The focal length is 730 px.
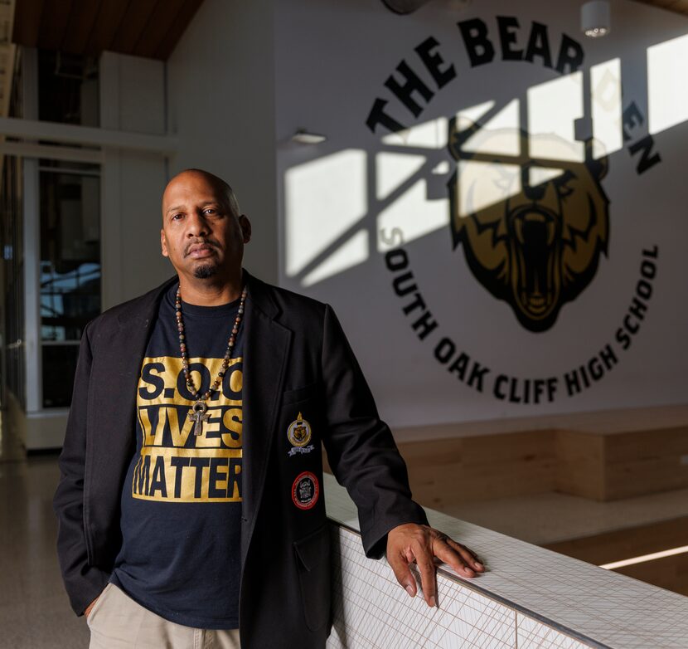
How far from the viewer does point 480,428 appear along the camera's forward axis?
16.6 ft

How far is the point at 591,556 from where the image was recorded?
4.11m

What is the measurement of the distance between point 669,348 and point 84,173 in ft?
19.7

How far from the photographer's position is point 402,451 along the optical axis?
4.42 meters

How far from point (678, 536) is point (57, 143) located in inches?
254

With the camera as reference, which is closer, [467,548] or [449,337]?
[467,548]

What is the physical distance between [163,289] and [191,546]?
0.58 meters

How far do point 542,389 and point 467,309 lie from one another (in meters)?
0.97

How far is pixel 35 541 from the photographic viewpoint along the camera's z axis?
4348 millimetres

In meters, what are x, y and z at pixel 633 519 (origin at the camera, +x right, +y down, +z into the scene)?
(1.72, 1.16, 4.33)

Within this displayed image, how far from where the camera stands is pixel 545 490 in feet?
17.0

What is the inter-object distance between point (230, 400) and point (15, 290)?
360 inches

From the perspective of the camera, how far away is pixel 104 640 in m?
1.49

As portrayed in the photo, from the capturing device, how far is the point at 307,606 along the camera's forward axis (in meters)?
1.52

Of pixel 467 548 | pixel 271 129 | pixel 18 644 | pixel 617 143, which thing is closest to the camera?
pixel 467 548

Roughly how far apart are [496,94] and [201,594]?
16.4 ft

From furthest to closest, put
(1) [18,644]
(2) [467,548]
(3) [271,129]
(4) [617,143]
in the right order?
(4) [617,143]
(3) [271,129]
(1) [18,644]
(2) [467,548]

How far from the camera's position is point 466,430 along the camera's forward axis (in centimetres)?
497

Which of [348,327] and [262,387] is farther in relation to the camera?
[348,327]

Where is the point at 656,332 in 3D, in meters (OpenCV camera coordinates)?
(2.83, 0.07, 6.61)

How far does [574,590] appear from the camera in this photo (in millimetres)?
1185

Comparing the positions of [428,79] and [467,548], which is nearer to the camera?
[467,548]

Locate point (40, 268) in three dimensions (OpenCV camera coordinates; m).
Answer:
(-3.11, -0.57, 7.47)
